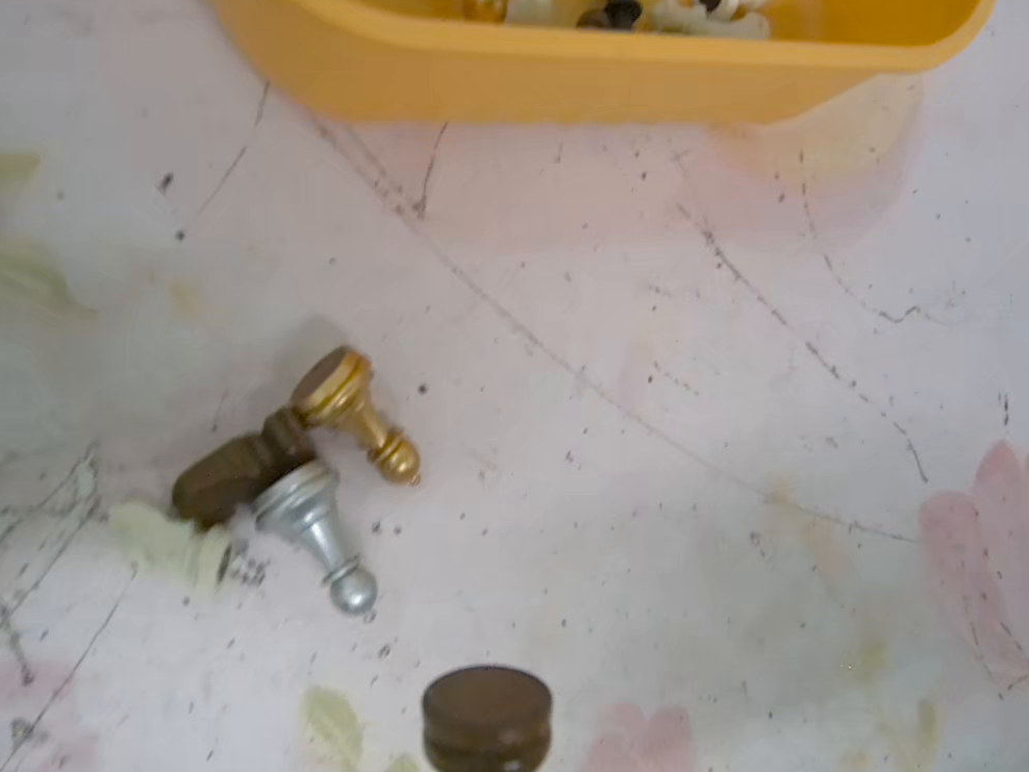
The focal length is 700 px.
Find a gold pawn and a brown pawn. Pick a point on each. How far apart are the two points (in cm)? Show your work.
Gold pawn: pixel (334, 394), depth ~ 18.6 cm
Brown pawn: pixel (487, 706), depth ~ 8.7 cm
Difference in the image plane ~ 6.2 cm
Depth difference = 18.6 - 8.7 = 9.9 cm
Total distance = sqrt(difference in the image plane**2 + depth difference**2) = sqrt(6.2**2 + 9.9**2) = 11.7 cm
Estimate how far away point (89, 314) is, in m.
0.185
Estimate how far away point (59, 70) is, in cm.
18.3
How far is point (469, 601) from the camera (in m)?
0.221
